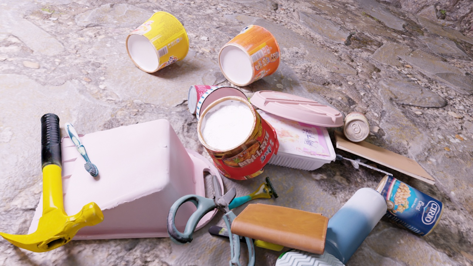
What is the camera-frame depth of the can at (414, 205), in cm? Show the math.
Opposite edges: (375, 188), (438, 221)
Physical size across the view ≈ 13.7 cm
Size in pixels = sqrt((438 - 375)^2 + (221 - 188)^2) = 71 px
Focal length ≈ 340 px
Distance from the camera = focal length * physical size / size in pixels = 340 * 13.7 / 71 = 65.6 cm
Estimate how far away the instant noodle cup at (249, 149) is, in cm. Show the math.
Opposite edges: (206, 107), (263, 170)
Physical size across the view ≈ 15.6 cm
Size in pixels = sqrt((263 - 206)^2 + (170 - 107)^2) = 85 px
Distance from the camera = focal length * physical size / size in pixels = 340 * 15.6 / 85 = 62.4 cm
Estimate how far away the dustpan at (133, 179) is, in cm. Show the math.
Opposite edges: (62, 179), (222, 179)
Physical size across the view ≈ 27.3 cm
Size in pixels = 222 - 62 = 160 px
Distance from the camera = focal length * physical size / size in pixels = 340 * 27.3 / 160 = 58.0 cm
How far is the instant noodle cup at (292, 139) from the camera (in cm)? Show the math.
Opposite edges: (257, 110), (334, 160)
Physical size across the view ≈ 20.0 cm
Size in pixels = sqrt((334 - 257)^2 + (160 - 110)^2) = 92 px
Distance from the camera = focal length * physical size / size in pixels = 340 * 20.0 / 92 = 73.9 cm
